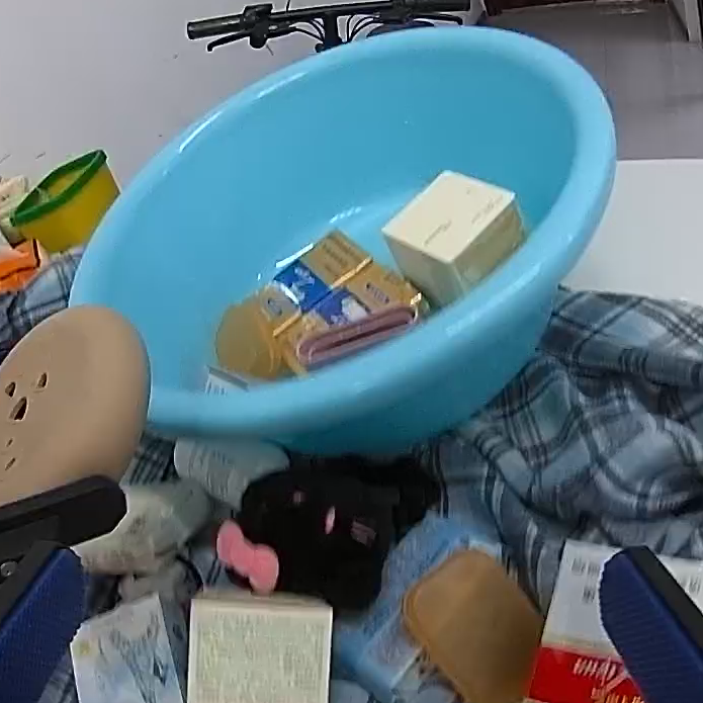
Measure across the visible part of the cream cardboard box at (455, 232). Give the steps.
Actual span: about 7.6 cm
Edges: (405, 278), (503, 189)
Span in the image = sqrt((503 - 405)^2 + (278 - 189)^2) = 132 px
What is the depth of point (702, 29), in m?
2.403
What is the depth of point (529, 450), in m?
0.288
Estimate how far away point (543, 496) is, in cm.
26.2
